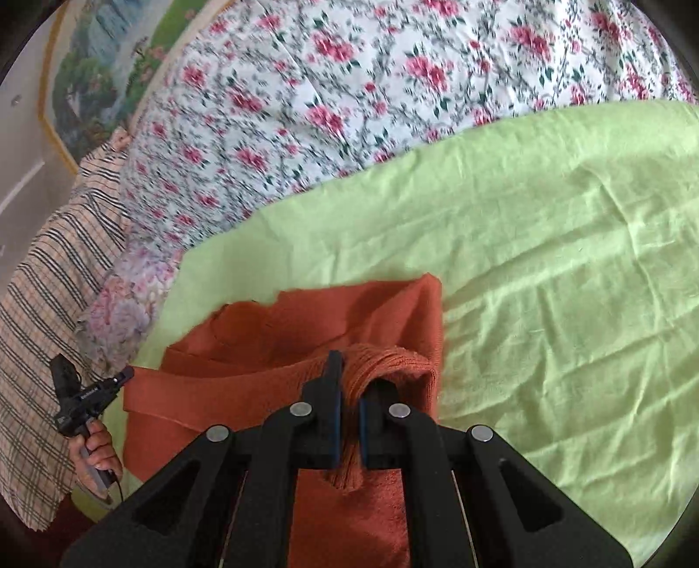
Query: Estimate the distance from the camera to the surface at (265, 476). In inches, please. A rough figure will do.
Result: 2 inches.
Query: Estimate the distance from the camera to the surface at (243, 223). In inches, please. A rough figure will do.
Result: 19 inches.
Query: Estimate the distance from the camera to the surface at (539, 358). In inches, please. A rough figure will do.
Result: 5 inches.
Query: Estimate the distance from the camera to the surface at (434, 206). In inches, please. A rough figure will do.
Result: 10 inches.
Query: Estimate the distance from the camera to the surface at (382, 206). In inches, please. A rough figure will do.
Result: 12 inches.
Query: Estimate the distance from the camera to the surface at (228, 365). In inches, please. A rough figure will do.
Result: 12 inches.
